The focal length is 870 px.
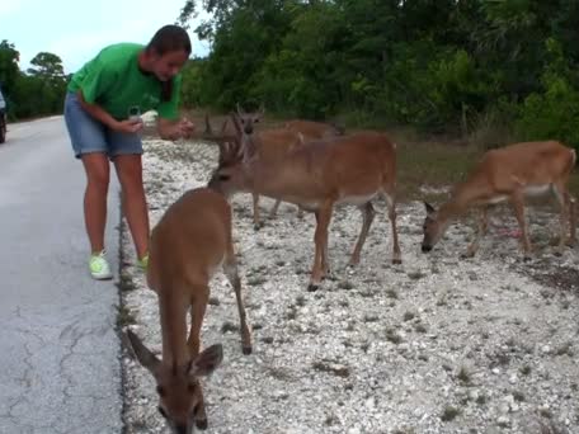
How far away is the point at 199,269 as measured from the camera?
5.33 metres

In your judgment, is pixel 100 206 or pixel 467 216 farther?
pixel 467 216

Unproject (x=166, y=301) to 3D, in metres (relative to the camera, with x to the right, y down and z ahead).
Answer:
(-0.68, 0.47, 4.81)

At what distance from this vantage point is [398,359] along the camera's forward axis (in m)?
5.79

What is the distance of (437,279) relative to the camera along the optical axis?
25.4 ft

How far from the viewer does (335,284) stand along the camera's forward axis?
25.0ft

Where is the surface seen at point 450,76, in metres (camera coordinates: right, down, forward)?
(3.65, -3.19, 19.52)

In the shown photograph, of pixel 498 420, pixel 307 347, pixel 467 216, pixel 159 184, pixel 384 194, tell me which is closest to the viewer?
pixel 498 420

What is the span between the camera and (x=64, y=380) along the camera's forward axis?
5.35m

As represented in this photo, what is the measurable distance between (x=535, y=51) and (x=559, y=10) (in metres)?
3.41

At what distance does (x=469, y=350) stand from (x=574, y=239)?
345cm

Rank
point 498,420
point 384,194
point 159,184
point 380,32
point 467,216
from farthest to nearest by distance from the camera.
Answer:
point 380,32 > point 159,184 > point 467,216 > point 384,194 > point 498,420

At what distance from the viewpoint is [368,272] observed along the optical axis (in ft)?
26.4

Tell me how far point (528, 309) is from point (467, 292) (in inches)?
25.6

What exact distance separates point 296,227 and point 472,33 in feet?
39.5

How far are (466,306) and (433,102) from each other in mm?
13851

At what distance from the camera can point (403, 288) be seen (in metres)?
7.45

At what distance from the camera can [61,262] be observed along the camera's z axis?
8141 mm

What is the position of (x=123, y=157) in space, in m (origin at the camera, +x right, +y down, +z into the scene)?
(-1.39, -0.50, 7.35)

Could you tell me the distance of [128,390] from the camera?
5.27 m

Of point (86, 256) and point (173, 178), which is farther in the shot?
point (173, 178)

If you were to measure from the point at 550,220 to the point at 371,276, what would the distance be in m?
3.19

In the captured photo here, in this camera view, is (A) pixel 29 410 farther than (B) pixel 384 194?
No
